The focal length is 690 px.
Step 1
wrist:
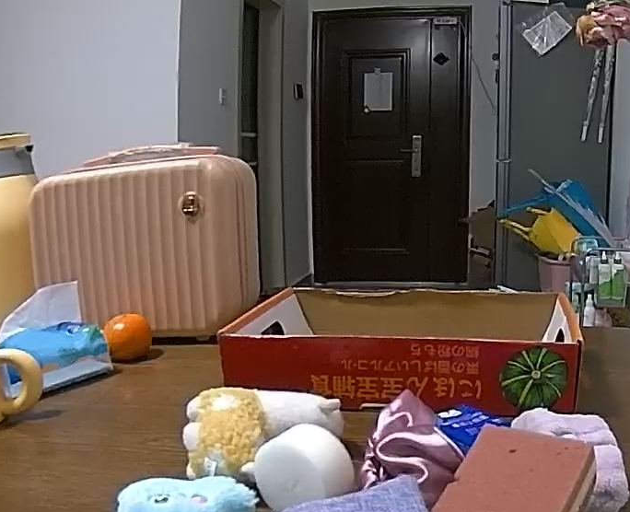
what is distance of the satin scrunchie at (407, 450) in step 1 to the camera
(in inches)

16

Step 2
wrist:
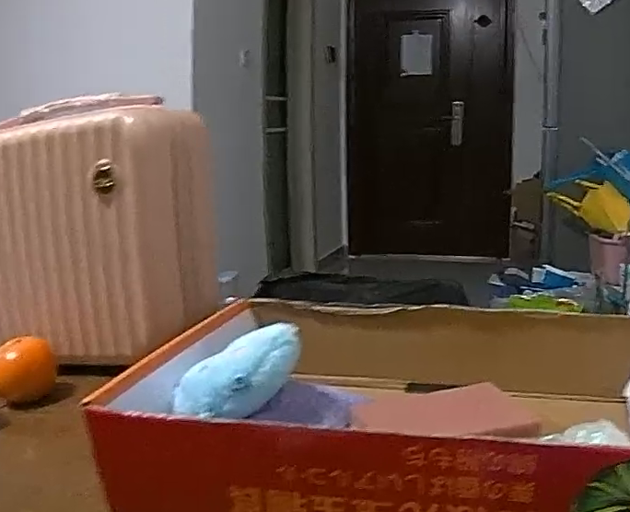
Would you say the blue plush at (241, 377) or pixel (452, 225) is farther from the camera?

pixel (452, 225)

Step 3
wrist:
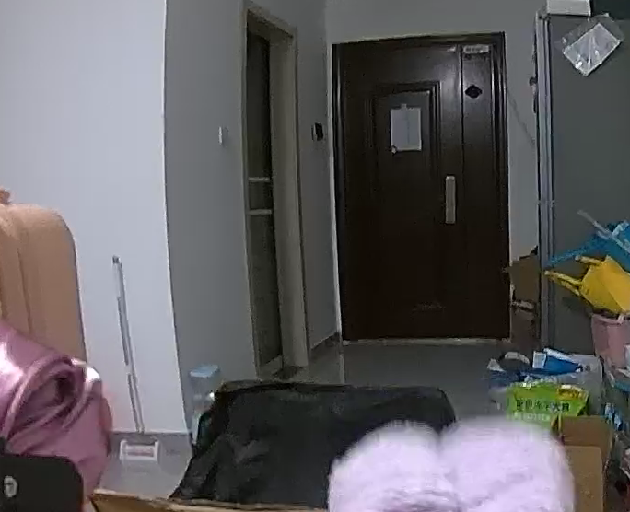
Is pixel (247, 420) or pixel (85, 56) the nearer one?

pixel (247, 420)

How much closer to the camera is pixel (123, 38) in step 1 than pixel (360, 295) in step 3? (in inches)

68

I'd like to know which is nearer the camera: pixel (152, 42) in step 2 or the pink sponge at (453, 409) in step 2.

pink sponge at (453, 409) in step 2

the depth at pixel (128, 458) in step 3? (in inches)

114

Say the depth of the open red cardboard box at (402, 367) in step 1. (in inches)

23

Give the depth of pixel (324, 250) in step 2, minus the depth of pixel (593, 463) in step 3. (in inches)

115

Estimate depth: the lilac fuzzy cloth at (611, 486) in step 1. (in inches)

15

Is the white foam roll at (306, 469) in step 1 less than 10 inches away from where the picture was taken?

no

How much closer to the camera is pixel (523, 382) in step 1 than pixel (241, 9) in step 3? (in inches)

114

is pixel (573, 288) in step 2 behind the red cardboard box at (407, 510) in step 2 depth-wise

yes

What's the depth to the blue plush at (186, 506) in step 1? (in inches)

15

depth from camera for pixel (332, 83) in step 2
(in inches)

186

